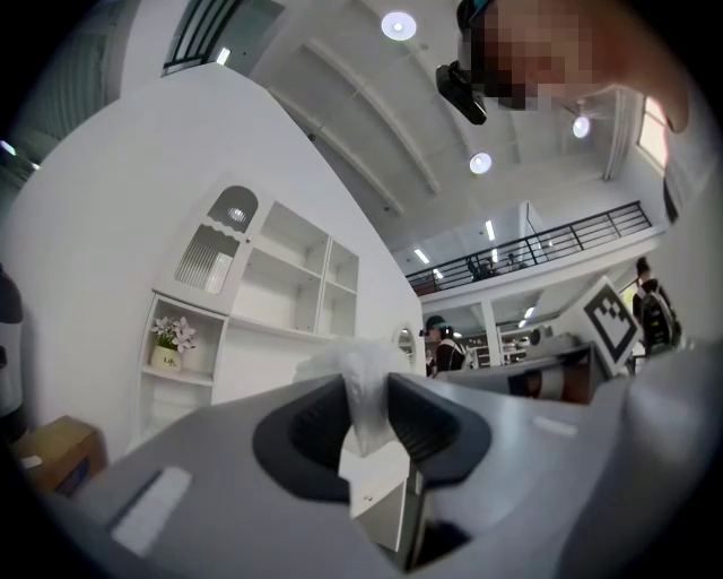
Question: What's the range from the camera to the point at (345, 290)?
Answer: Close to 108.8 cm.

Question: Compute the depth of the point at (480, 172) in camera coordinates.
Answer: The point at (480, 172) sits about 326.2 cm away.

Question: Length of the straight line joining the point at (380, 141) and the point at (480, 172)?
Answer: Around 275.6 cm.

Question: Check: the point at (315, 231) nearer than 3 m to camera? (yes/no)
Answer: Yes

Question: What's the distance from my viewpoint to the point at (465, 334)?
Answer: I'd estimate 616.1 cm.

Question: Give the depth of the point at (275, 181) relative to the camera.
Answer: The point at (275, 181) sits about 111.8 cm away.

